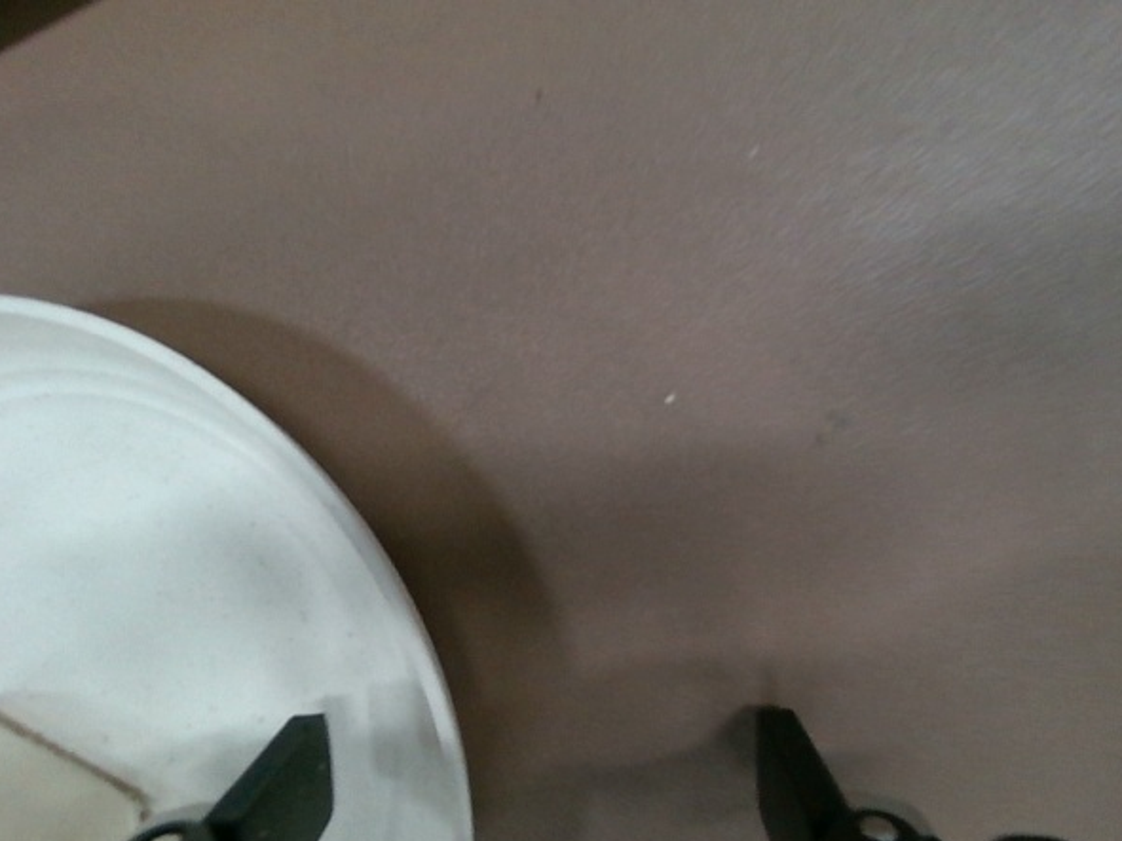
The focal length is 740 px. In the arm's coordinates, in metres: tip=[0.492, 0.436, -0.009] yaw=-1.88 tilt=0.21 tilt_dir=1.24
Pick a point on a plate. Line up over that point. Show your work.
Plate: pixel (268, 572)
Spot straight below the gripper: (544, 726)
Error right in the picture ≈ -0.055 m
Error up in the picture ≈ 0.037 m
Picture right, in the arm's axes = (cos(yaw), sin(yaw)) = (cos(-1.88), sin(-1.88)) = (-0.304, -0.953)
Picture up, in the arm's axes = (-sin(yaw), cos(yaw)) = (0.953, -0.304)
Move = error right × picture right + error up × picture up = -0.055 × (-0.304, -0.953) + 0.037 × (0.953, -0.304) = (0.052, 0.041) m
New position = tip + move = (0.492, 0.436) + (0.052, 0.041) = (0.544, 0.477) m
Length of the move = √(0.052² + 0.041²) = 0.066 m
Already lined up (within 0.02 m)? 0.066 ≥ 0.02, so no
